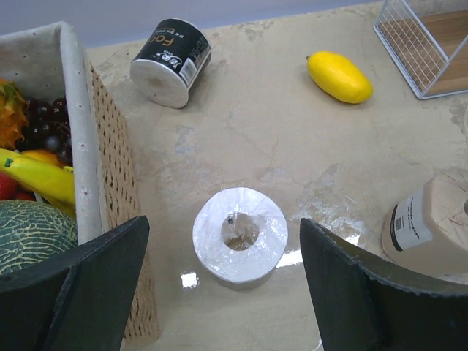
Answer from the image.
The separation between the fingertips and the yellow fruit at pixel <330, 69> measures 15.9 inches.
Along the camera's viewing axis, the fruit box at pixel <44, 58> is 13.7 inches out.
